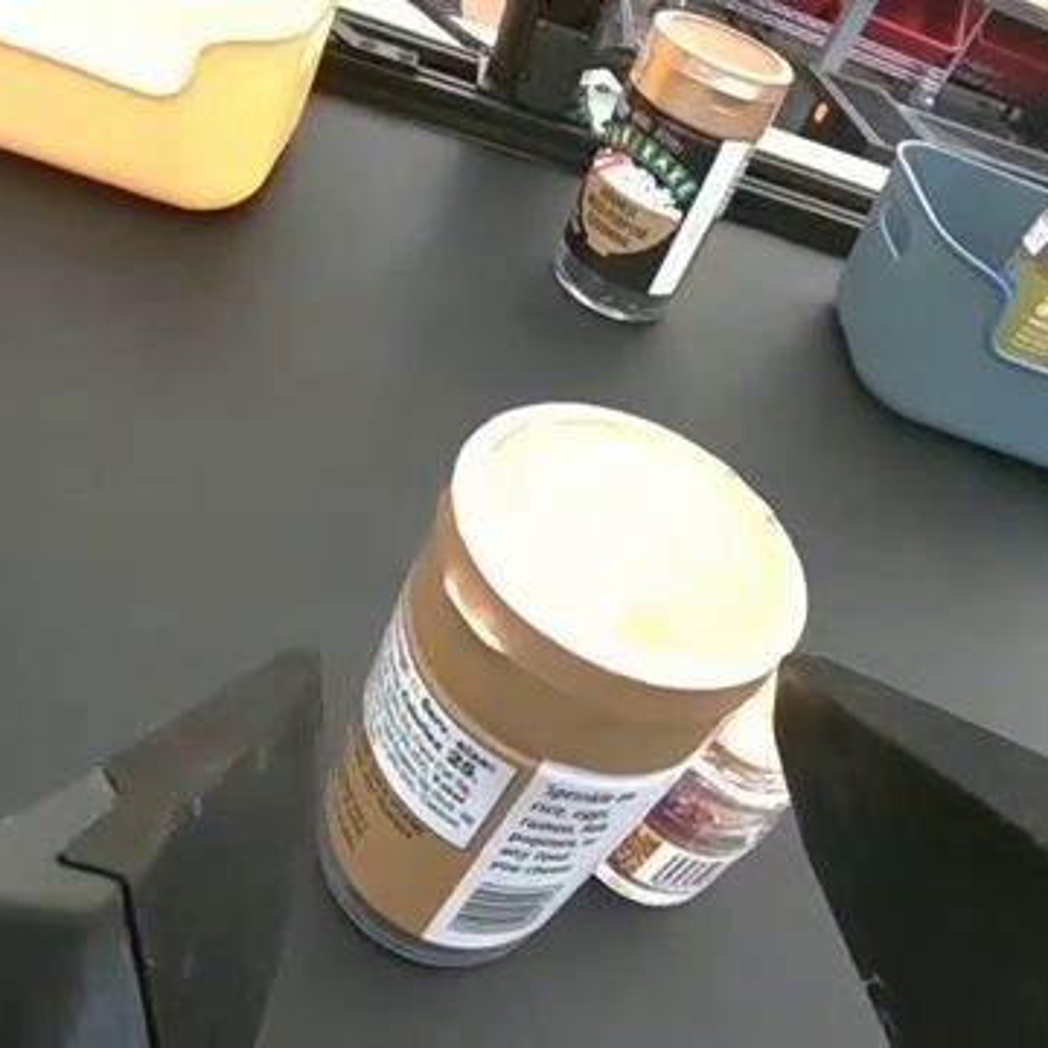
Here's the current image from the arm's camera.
**Before I do anything, I need to know how wide the tan-lidded jar located at (580,685) is. In inches, please. Reply in plain English.**
Measured across, the tan-lidded jar located at (580,685) comes to 2.1 inches.

**Between the tiny pinkish-lidded jar located at (700,822) and the tan-lidded jar located at (580,685), which is further from where the shot was taken? Reply in plain English.**
As for the tan-lidded jar located at (580,685) and the tiny pinkish-lidded jar located at (700,822), the farther away is the tiny pinkish-lidded jar.

